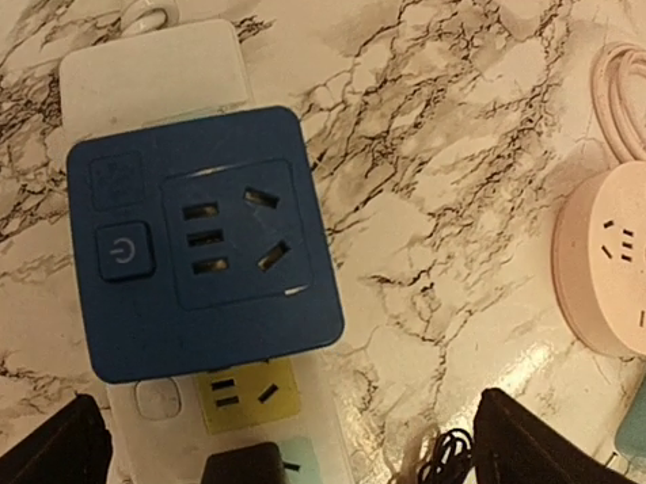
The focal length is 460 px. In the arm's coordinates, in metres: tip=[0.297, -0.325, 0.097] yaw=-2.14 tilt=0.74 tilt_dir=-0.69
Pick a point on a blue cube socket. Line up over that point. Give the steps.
Blue cube socket: at (205, 271)
Going straight down, the gripper lands at: (273, 389)
Error right in the picture: about -0.018 m
Error up in the picture: about 0.034 m
Picture right, in the arm's axes = (cos(yaw), sin(yaw)) = (cos(-2.14), sin(-2.14)) = (-0.539, -0.842)
Picture up, in the arm's axes = (-sin(yaw), cos(yaw)) = (0.842, -0.539)
Move = error right * picture right + error up * picture up = -0.018 * (-0.539, -0.842) + 0.034 * (0.842, -0.539) = (0.038, -0.003) m
Target = tip + move = (0.297, -0.325) + (0.038, -0.003) = (0.335, -0.328) m
Distance to move = sqrt(0.038^2 + (-0.003)^2) = 0.038 m
Already lined up (within 0.02 m)? 0.038 >= 0.02, so no
